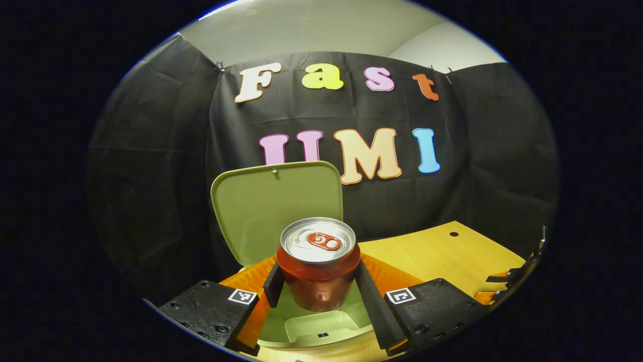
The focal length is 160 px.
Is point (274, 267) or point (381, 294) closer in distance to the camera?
point (381, 294)

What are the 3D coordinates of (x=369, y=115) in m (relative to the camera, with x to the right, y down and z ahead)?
(0.240, -0.382, 0.696)

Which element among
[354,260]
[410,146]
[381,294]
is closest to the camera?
[381,294]

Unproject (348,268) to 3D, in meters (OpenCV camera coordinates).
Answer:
(0.019, 0.067, 0.095)

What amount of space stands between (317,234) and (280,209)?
0.108 m

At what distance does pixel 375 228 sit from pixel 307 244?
0.757 metres

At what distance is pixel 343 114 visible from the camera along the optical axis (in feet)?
2.240

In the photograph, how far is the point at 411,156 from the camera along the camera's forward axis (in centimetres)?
72.1

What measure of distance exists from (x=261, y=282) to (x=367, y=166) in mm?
706

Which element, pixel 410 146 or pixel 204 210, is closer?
pixel 204 210

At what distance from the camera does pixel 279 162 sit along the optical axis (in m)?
0.680

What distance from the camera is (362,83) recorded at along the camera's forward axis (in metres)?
0.669

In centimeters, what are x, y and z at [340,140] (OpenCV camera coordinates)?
(9.0, -22.1, 69.5)

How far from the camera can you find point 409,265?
458 mm

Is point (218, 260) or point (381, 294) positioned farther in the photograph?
point (218, 260)

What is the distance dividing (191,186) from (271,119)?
488 mm

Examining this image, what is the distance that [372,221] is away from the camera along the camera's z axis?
75.3cm

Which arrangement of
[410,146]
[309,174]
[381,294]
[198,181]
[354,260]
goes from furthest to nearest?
[410,146]
[198,181]
[309,174]
[354,260]
[381,294]

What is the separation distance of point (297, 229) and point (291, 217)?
9.9 cm

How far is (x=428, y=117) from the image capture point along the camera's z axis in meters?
0.692

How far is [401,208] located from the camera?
0.747 metres

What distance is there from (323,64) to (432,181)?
0.955m

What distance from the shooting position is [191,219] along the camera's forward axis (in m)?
0.469
